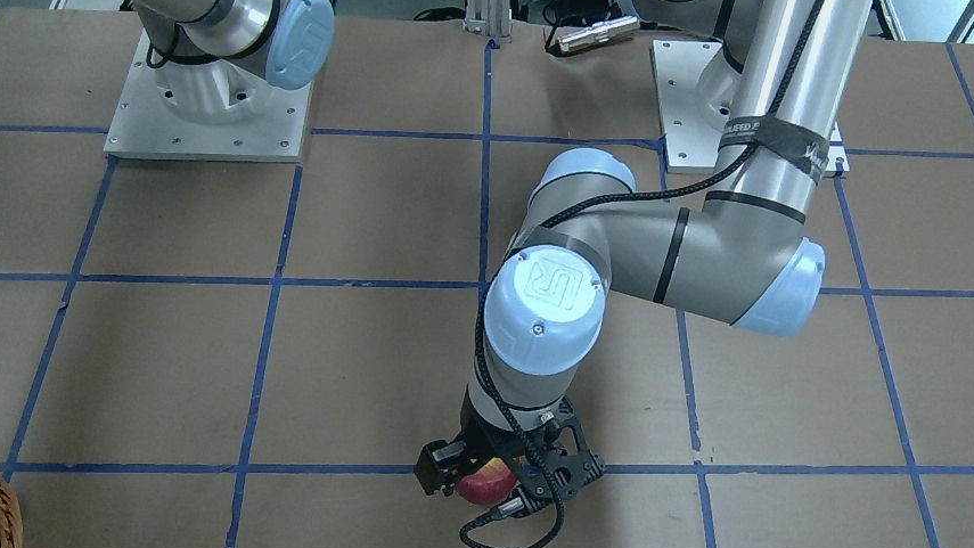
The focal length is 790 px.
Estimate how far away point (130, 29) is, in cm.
115.7
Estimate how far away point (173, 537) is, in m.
0.800
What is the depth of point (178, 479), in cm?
83.3
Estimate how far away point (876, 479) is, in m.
0.867
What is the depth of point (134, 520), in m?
0.807
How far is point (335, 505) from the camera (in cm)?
82.9
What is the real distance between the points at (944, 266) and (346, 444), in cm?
77.6
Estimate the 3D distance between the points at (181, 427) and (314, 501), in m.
0.175
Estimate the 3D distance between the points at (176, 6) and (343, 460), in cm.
48.0
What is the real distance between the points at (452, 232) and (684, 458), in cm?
40.1
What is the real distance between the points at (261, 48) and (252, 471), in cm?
45.7
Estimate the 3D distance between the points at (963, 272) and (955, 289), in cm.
3.4
